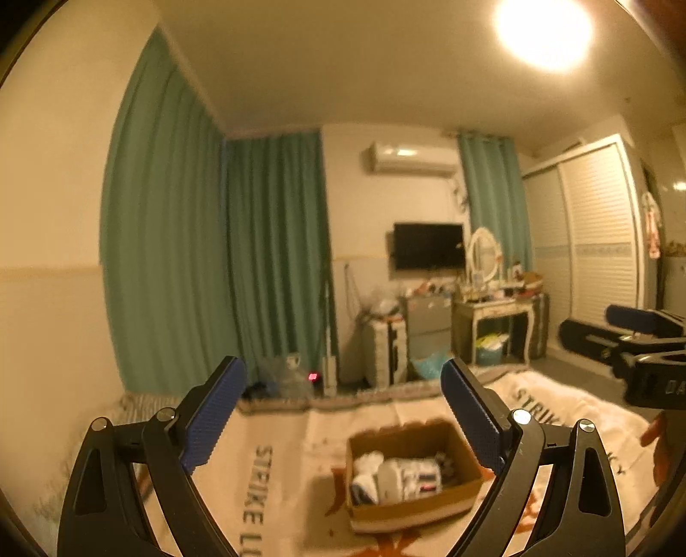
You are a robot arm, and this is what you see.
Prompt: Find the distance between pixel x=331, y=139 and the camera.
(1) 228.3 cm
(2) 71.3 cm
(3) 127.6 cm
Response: 1

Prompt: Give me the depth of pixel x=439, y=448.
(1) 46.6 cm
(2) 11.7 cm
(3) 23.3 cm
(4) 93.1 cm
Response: 1

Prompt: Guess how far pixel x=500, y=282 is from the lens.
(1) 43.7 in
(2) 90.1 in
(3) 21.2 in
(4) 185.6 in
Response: 2

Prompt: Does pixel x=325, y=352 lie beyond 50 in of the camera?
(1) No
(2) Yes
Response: 2

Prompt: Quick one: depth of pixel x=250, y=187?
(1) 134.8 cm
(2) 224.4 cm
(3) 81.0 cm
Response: 2

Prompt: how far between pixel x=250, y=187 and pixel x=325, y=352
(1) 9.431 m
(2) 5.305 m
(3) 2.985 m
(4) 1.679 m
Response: 4

